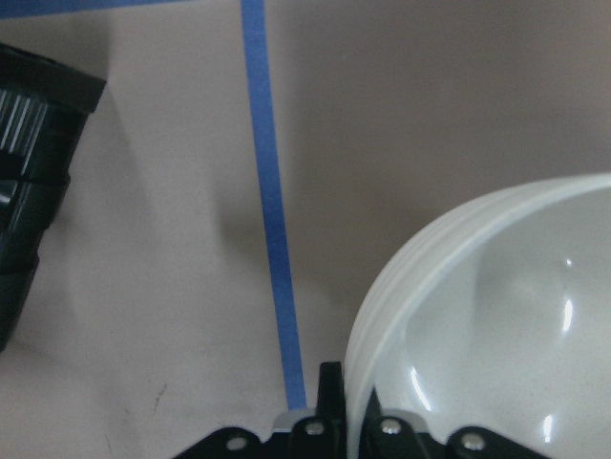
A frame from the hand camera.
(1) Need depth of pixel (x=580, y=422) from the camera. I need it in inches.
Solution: 8.0 in
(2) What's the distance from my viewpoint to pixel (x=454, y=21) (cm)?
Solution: 19.5 cm
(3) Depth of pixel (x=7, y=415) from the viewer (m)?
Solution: 0.220 m
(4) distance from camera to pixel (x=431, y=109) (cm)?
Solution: 20.2 cm
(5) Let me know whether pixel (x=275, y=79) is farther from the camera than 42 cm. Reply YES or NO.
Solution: NO
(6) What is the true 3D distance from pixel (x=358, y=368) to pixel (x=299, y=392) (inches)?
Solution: 4.2 in
